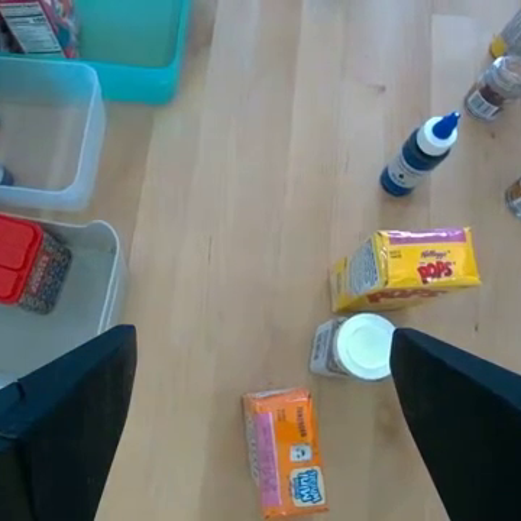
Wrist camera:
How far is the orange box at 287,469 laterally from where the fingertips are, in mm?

31 millimeters to the right

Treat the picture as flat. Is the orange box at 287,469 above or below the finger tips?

Below

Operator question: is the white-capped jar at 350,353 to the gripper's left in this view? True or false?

False

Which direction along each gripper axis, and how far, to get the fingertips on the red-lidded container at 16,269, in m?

0.165 meters to the left / 0.069 meters down / 0.236 meters forward

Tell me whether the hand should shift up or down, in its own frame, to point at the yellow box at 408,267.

Down

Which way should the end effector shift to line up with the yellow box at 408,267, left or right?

Right

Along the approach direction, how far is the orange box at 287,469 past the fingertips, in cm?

About 12.7 centimeters

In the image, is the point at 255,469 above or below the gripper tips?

Below

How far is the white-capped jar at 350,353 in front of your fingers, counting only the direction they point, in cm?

About 18.1 centimeters

